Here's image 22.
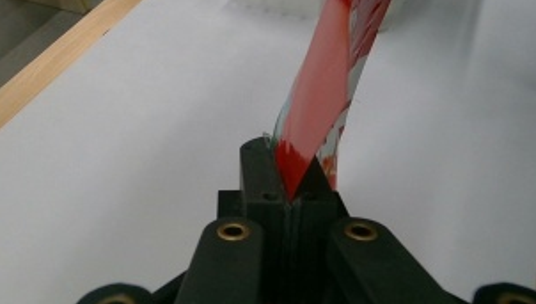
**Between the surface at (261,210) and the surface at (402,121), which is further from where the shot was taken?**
surface at (402,121)

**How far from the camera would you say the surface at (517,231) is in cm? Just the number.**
29.7

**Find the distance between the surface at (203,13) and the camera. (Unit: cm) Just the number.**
49.3

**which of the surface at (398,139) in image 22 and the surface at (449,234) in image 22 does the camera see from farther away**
surface at (398,139) in image 22

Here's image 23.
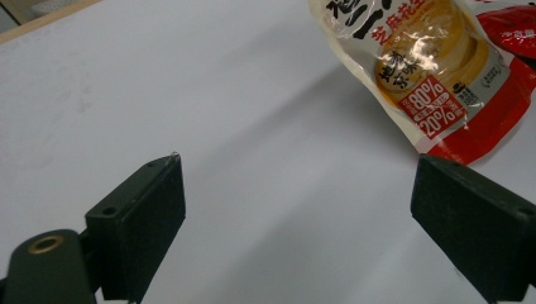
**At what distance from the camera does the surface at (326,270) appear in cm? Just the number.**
13.8

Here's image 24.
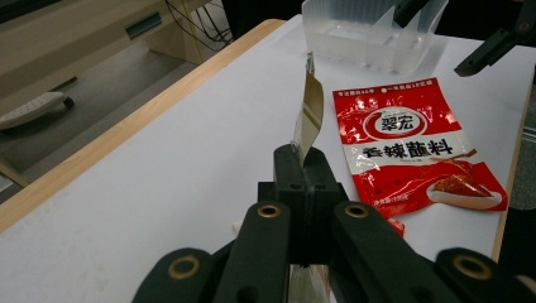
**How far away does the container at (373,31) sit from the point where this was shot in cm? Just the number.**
49.6

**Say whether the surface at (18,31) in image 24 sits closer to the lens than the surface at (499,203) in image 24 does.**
no

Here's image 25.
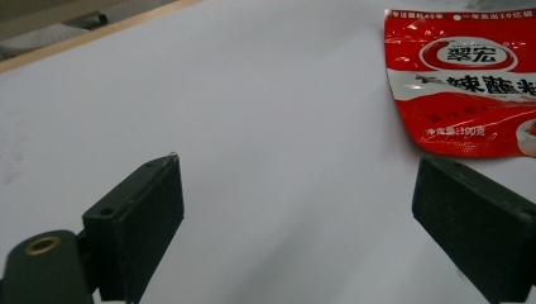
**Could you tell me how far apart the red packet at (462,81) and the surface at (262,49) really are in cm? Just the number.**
20.2

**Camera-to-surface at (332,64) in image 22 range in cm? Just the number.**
9.0

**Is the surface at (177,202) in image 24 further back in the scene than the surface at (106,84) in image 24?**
no

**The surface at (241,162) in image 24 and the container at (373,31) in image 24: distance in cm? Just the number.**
34.2

